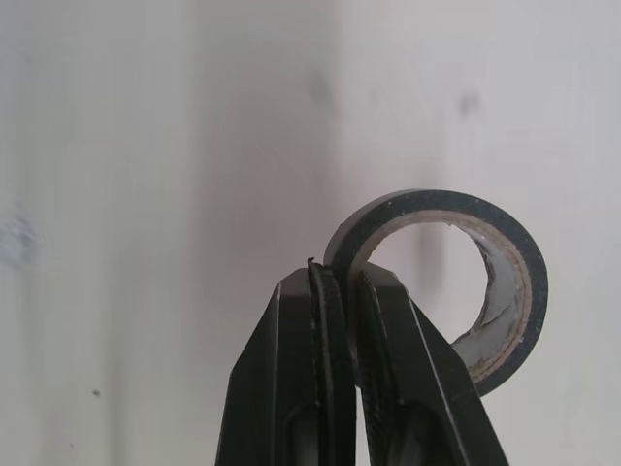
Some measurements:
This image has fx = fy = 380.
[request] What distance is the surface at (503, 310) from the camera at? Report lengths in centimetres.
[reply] roughly 9.6 centimetres
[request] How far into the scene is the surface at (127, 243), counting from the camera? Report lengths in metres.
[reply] roughly 0.146 metres
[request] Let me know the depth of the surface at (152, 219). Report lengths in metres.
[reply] roughly 0.144 metres
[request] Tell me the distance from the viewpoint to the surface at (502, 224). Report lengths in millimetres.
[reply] roughly 88 millimetres
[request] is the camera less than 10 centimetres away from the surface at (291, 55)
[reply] no
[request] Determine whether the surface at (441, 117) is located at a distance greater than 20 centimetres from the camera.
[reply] no
